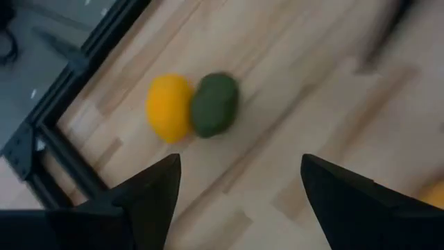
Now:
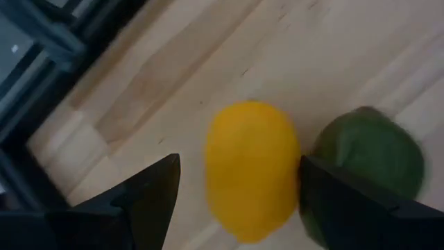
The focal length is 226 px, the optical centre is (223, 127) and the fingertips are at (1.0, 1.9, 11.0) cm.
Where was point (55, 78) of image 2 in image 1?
[73, 80]
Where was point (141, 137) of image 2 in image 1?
[121, 109]
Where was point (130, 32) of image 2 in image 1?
[117, 50]
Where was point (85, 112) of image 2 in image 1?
[90, 99]
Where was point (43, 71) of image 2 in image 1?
[66, 78]
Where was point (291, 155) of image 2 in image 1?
[183, 96]
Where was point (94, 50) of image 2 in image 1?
[95, 63]
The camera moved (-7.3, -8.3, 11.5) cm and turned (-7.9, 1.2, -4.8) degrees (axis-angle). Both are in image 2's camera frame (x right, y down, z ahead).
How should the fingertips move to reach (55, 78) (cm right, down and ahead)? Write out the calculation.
In image 1: (73, 80)
Lens distortion: small
Without the rotation = (73, 80) rotated by (7.9, -1.2, 4.8) degrees = (65, 32)
Disparity in y = 32 - 78 = -46 px
Pixels from centre = 32 - 127 = -95 px
Depth = (focal length * move down - pixels from centre * move ahead) / disparity = (226 * (-8.3) - (-95) * 11.5) / (-46) = (-1875.8 - (-1092.5)) / (-46) = -783.3 / (-46) = 17.0 cm
Right of the camera ≈ -12.8 cm
Down from the camera ≈ -3.8 cm
From the fingertips = (right, down, depth) - fingertips = (-12.8, -3.8, 17.0) - (1.0, 1.9, 11.0) = (-13.8, -5.7, 6.0) cm
Between the fingers? no
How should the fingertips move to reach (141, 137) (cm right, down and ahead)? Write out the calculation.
In image 1: (121, 109)
Lens distortion: small
Without the rotation = (121, 109) rotated by (7.9, -1.2, 4.8) degrees = (116, 68)
Disparity in y = 68 - 137 = -69 px
Pixels from centre = 68 - 127 = -59 px
Depth = (focal length * move down - pixels from centre * move ahead) / disparity = (226 * (-8.3) - (-59) * 11.5) / (-69) = (-1875.8 - (-678.5)) / (-69) = -1197.3 / (-69) = 17.4 cm
Right of the camera = (x - centre x) * depth / focal length = (141 - 223) * 17.4 / 226 = -6.3 cm
Down from the camera = (y - centre y) * depth / focal length = (137 - 127) * 17.4 / 226 = 0.8 cm
From the fingertips = (right, down, depth) - fingertips = (-6.3, 0.8, 17.4) - (1.0, 1.9, 11.0) = (-7.3, -1.1, 6.4) cm
Between the fingers? no
